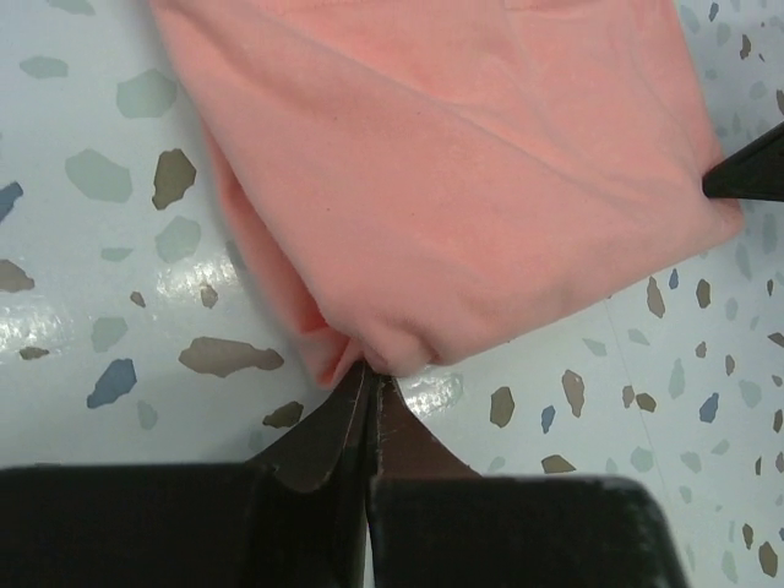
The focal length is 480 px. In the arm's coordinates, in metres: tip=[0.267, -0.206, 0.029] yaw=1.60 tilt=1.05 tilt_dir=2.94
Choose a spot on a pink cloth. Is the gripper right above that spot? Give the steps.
Pink cloth: at (450, 172)
Where the gripper would land: (352, 376)
Error right in the picture ≈ 0.028 m
Error up in the picture ≈ 0.072 m
Picture right, in the arm's axes = (cos(yaw), sin(yaw)) = (cos(1.60), sin(1.60)) = (-0.029, 1.000)
Picture up, in the arm's axes = (-sin(yaw), cos(yaw)) = (-1.000, -0.029)
Move = error right × picture right + error up × picture up = 0.028 × (-0.029, 1.000) + 0.072 × (-1.000, -0.029) = (-0.073, 0.026) m
Goal = tip + move = (0.267, -0.206) + (-0.073, 0.026) = (0.194, -0.180) m
Distance to move = √((-0.073)² + 0.026²) = 0.077 m
Lined up (within 0.02 m)? 0.077 ≥ 0.02, so no
